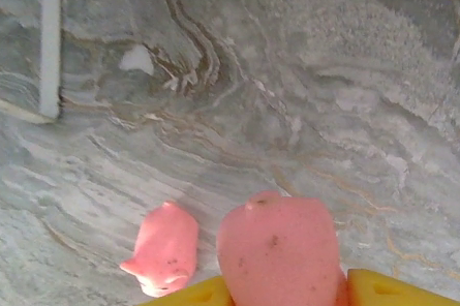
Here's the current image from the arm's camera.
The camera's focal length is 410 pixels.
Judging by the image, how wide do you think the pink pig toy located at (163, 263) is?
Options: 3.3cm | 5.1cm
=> 3.3cm
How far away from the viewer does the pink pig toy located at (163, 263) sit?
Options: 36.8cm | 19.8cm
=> 19.8cm
